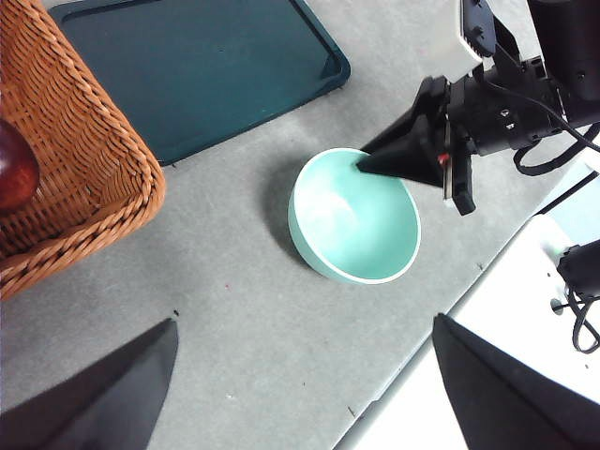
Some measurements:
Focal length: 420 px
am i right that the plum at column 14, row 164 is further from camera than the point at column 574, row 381 no
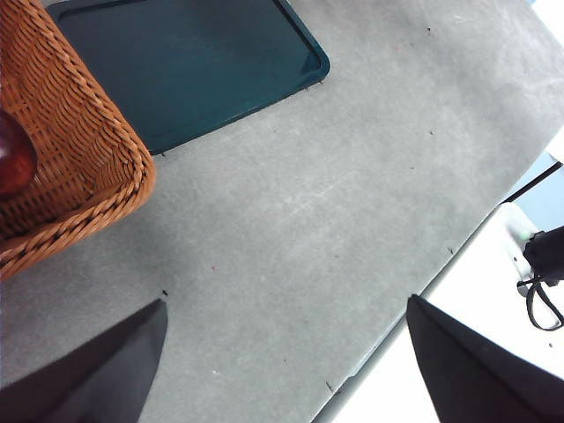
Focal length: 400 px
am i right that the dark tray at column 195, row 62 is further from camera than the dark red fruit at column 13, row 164 yes
